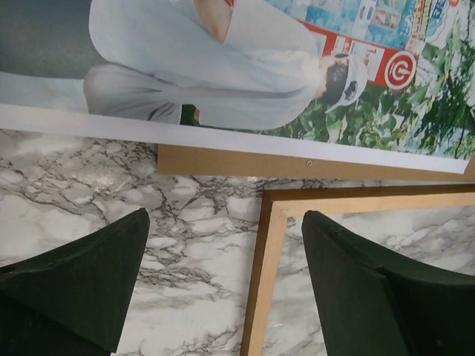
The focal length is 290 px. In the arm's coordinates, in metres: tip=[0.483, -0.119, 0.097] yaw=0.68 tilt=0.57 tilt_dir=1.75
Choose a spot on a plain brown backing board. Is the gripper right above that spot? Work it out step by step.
Plain brown backing board: pixel (177, 159)
Spot straight below the gripper: (201, 172)
Error right in the image ≈ -0.017 m
Error up in the image ≈ 0.011 m
Image right, in the arm's axes = (cos(yaw), sin(yaw)) = (cos(0.68), sin(0.68)) = (0.778, 0.629)
Image up, in the arm's axes = (-sin(yaw), cos(yaw)) = (-0.629, 0.778)
Move = error right · image right + error up · image up = -0.017 · (0.778, 0.629) + 0.011 · (-0.629, 0.778) = (-0.020, -0.002) m
Target = tip + move = (0.483, -0.119) + (-0.020, -0.002) = (0.463, -0.121) m
Distance to move = √((-0.020)² + (-0.002)²) = 0.02010 m
Lined up (within 0.02 m)? 0.02010 ≥ 0.02, so no
